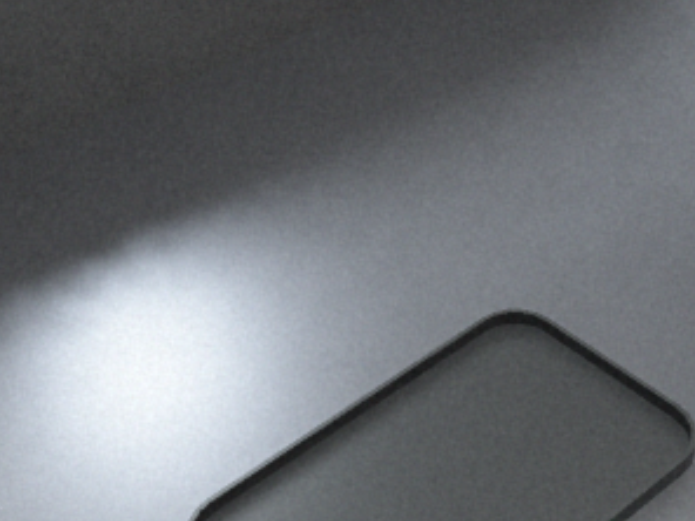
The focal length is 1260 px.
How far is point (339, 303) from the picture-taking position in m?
0.98

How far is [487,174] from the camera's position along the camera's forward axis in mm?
1088

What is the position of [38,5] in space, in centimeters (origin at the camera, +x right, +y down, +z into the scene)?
(-27.2, -22.4, 112.2)

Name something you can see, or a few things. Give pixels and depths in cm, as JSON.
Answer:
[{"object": "tray", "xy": [435, 505], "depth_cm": 81.3}]

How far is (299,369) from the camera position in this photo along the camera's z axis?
36.43 inches

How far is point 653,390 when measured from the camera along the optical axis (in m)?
0.86

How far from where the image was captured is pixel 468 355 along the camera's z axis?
0.92m

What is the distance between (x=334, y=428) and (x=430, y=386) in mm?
78

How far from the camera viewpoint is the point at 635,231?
3.320 ft

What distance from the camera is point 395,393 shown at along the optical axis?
0.89 metres

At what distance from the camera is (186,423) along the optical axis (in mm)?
894

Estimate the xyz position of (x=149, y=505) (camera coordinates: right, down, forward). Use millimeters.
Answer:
(-132, 163, 839)
